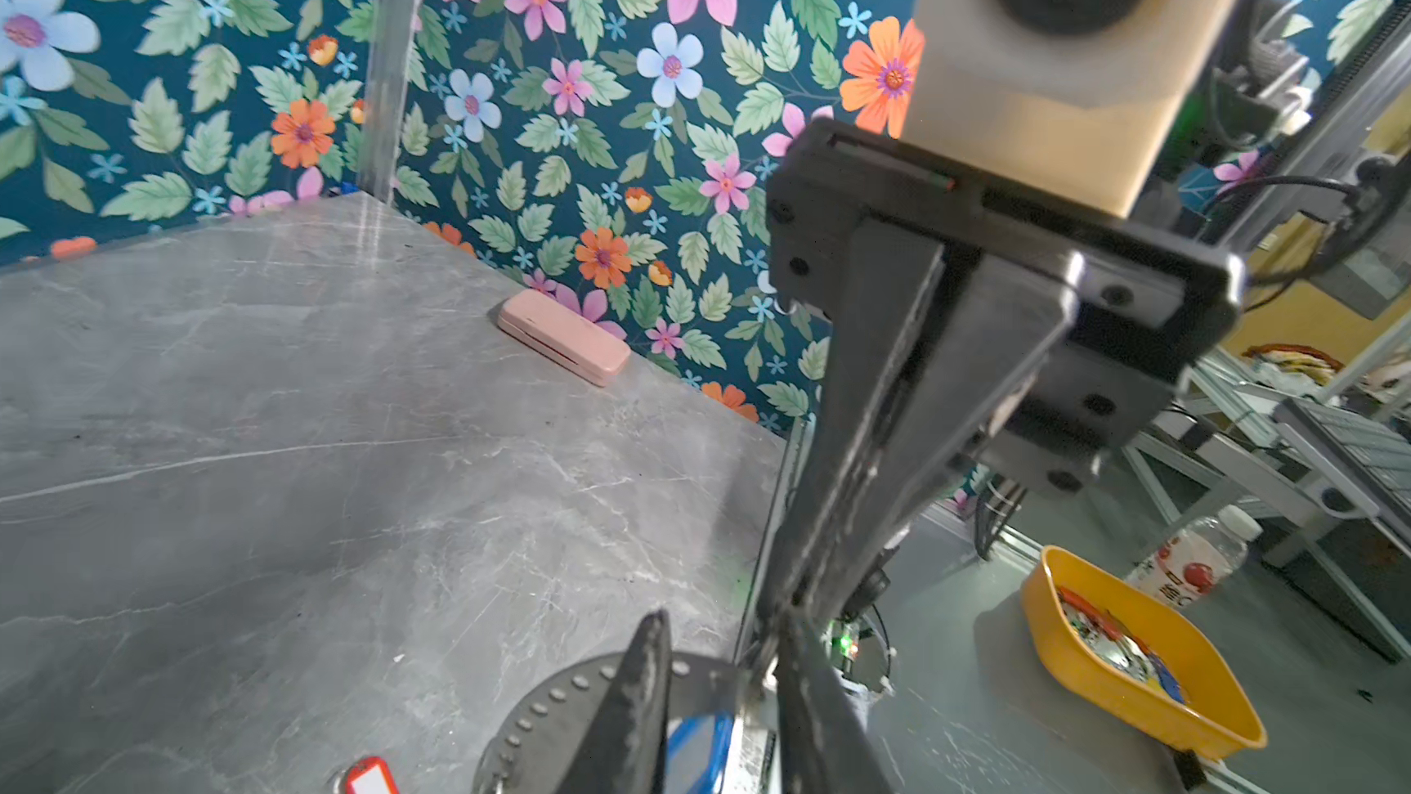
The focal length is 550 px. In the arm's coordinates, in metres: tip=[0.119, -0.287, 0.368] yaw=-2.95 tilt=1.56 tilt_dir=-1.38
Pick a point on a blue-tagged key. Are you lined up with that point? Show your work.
Blue-tagged key: pixel (696, 755)
Where the gripper would land if lowered straight down: (724, 646)
Gap right in the image: about -0.010 m
Gap up in the image: about -0.025 m
Image right, in the arm's axes = (cos(yaw), sin(yaw)) = (cos(-2.95), sin(-2.95)) = (-0.982, -0.190)
Image up, in the arm's axes = (-sin(yaw), cos(yaw)) = (0.190, -0.982)
Move = gap right * image right + gap up * image up = -0.010 * (-0.982, -0.190) + (-0.025) * (0.190, -0.982) = (0.005, 0.026) m
Goal = tip + move = (0.119, -0.287) + (0.005, 0.026) = (0.124, -0.261) m
Distance to move = sqrt(0.005^2 + 0.026^2) = 0.026 m
Lined up (within 0.02 m)? 0.026 >= 0.02, so no
